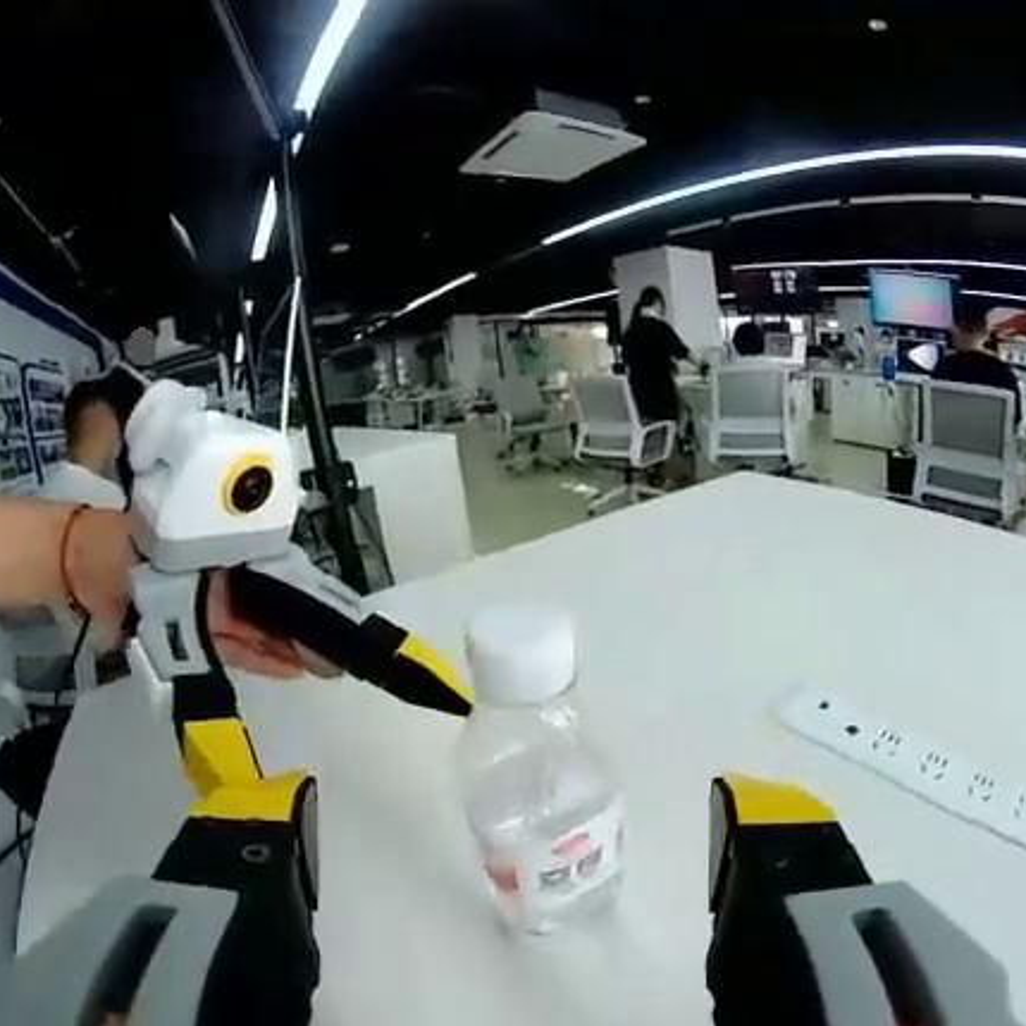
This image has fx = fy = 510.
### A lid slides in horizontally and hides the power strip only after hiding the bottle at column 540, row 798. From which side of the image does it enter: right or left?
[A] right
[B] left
[B] left

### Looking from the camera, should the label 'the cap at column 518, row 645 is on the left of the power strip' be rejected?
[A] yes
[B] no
[B] no

